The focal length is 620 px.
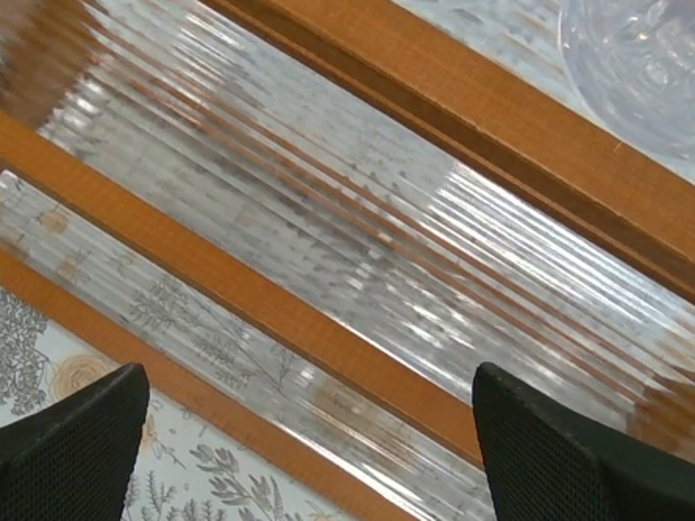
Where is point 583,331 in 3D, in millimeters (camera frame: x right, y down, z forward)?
(173, 53, 457)

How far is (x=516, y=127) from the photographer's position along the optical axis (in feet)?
0.488

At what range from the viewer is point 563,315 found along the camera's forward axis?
45.8 centimetres

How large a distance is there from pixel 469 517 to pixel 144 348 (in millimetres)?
239

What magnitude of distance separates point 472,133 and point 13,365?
0.354m

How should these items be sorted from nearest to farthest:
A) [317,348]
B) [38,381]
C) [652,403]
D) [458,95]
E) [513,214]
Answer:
[458,95]
[317,348]
[38,381]
[652,403]
[513,214]

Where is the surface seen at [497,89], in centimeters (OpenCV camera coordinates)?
(3.6, -4.1, 15.1)

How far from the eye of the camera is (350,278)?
438 millimetres

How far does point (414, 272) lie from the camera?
0.449 meters

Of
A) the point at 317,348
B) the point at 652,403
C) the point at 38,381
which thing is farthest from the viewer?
the point at 652,403

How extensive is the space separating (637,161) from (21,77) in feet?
1.233

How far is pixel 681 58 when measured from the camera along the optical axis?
0.155 m

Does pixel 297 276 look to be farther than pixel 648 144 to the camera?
Yes

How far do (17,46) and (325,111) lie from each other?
8.46 inches

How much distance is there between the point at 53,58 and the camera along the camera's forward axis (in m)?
0.405

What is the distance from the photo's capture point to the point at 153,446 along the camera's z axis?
382mm

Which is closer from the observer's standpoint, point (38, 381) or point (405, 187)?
point (38, 381)

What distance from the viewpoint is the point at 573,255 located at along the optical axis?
476 mm

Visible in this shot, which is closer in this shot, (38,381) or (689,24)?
(689,24)

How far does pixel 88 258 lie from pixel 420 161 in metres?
0.254

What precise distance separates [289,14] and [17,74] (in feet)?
1.011

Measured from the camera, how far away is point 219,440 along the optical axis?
39.0 centimetres

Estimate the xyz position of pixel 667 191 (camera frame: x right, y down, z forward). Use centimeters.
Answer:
(7.6, -1.6, 15.0)
